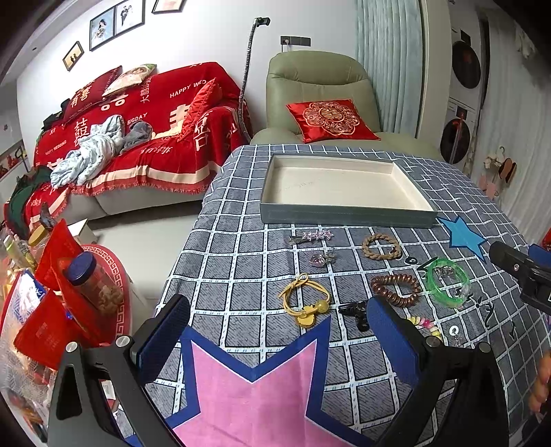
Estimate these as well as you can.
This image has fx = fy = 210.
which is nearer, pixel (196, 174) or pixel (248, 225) pixel (248, 225)
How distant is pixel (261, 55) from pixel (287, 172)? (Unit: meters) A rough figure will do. about 1.55 m
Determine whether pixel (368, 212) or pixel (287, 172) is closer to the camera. pixel (368, 212)
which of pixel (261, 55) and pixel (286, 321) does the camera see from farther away pixel (261, 55)
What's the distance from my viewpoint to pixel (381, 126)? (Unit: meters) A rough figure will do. about 1.27 m
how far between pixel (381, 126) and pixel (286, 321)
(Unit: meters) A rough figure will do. about 1.57 m
